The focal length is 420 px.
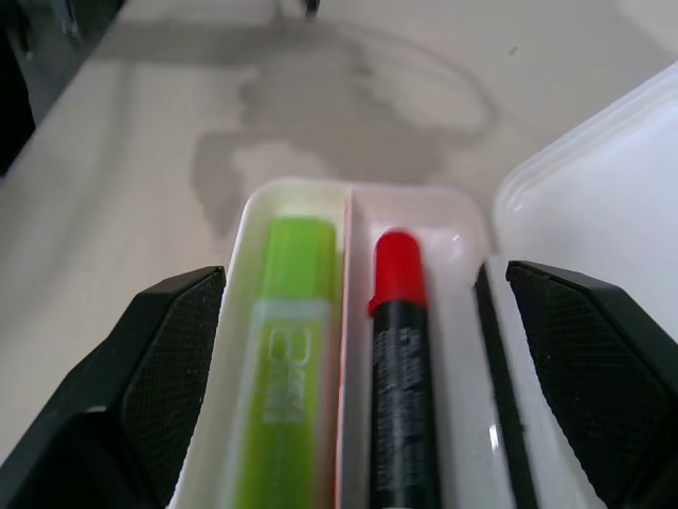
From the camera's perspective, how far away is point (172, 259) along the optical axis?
16.0cm

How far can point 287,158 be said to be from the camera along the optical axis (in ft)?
0.65

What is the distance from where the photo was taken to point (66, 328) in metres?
0.14

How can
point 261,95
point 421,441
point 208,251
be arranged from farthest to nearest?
point 261,95
point 208,251
point 421,441

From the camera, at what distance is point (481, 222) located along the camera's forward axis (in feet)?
0.58

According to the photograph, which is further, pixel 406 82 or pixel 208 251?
pixel 406 82

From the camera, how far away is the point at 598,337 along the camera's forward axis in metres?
0.07

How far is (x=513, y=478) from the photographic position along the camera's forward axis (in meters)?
0.12

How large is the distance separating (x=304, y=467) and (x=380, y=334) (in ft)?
0.15

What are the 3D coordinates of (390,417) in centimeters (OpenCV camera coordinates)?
(1.7, 4.7, 12.0)

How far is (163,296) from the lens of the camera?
0.246ft

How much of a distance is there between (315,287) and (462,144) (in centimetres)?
11.4

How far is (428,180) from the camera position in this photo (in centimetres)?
18.9

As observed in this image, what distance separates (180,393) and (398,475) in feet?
0.22

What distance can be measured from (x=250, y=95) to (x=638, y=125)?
0.18 meters

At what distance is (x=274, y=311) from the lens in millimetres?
144

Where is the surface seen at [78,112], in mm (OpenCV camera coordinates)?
(-136, -75, 221)

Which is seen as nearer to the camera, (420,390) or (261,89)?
(420,390)

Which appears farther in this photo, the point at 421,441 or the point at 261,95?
the point at 261,95

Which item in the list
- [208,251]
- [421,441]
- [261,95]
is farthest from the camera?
[261,95]

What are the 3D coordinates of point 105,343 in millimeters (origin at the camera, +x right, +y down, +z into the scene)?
(-36, 14, 65)

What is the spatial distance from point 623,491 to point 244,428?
9.6cm

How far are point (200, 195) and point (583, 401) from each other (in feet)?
0.52
